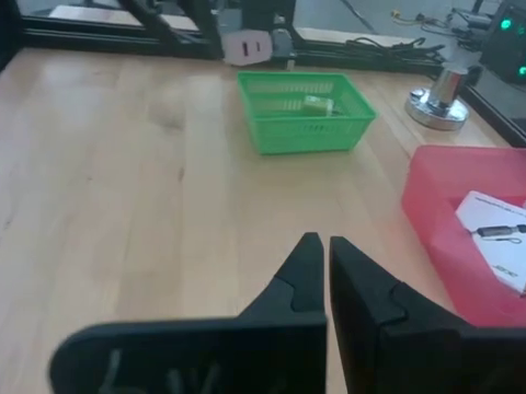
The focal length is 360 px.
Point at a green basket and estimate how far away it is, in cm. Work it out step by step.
Position in the image: (287, 131)
Edge pixels: (246, 113), (375, 113)
Apparent size = 375 − 246 = 129 px
Real size ≈ 15.6 cm
Depth = focal length × real size / apparent size = 360 × 15.6 / 129 = 43.5 cm
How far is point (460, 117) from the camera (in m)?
0.548
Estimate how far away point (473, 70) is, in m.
0.658
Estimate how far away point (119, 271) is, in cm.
28.4
